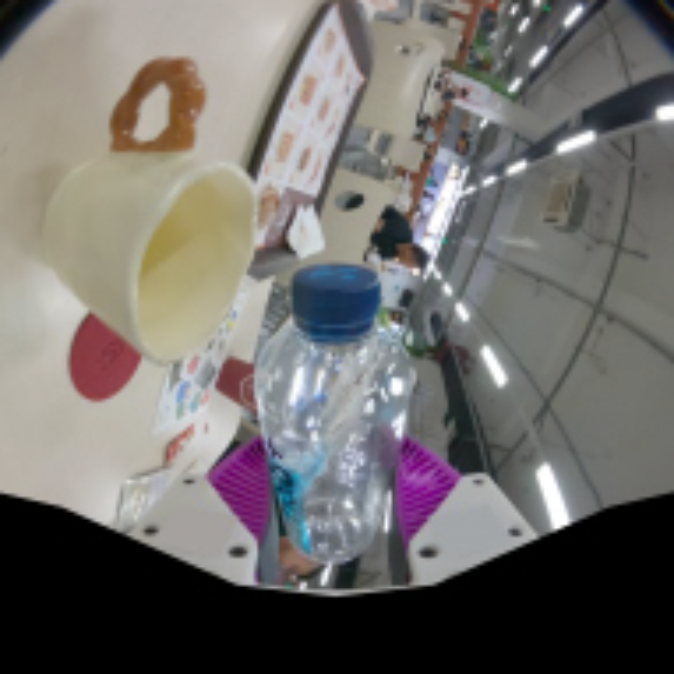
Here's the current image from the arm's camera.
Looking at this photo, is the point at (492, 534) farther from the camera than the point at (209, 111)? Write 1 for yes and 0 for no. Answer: 0
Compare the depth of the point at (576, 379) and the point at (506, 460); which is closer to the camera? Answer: point at (576, 379)
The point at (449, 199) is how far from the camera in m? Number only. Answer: 6.87
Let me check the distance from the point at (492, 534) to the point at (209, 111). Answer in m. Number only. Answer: 0.30
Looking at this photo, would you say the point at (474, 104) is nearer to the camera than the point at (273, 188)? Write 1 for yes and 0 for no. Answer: 0
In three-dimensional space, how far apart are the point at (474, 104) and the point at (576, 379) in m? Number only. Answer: 5.74
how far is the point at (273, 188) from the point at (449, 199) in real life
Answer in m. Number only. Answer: 7.86
